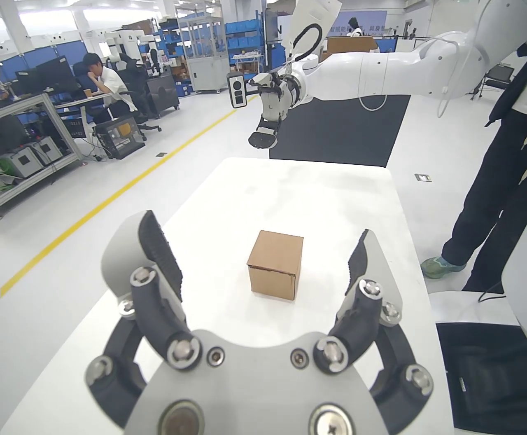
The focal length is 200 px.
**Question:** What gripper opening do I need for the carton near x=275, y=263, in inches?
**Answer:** roughly 3.3 inches

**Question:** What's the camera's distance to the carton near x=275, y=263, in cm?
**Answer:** Its depth is about 31.4 centimeters.

